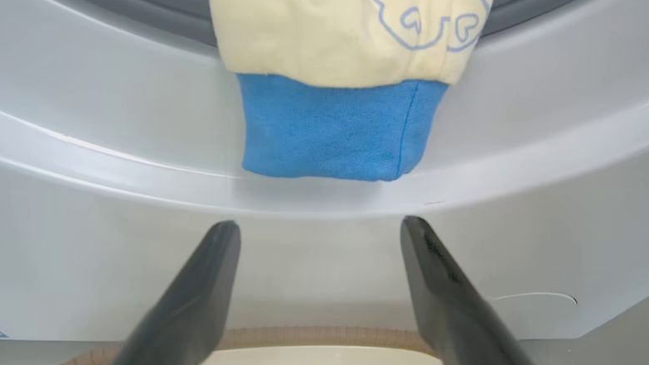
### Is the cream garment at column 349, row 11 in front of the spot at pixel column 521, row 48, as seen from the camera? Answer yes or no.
yes

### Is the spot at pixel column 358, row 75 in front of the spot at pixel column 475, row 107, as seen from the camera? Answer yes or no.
yes

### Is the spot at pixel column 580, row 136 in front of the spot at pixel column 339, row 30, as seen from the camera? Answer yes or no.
no

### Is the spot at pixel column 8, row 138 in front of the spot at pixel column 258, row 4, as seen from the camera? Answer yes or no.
no

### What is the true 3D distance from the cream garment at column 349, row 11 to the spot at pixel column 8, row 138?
The vector from the cream garment at column 349, row 11 to the spot at pixel column 8, row 138 has a length of 14.7 cm.

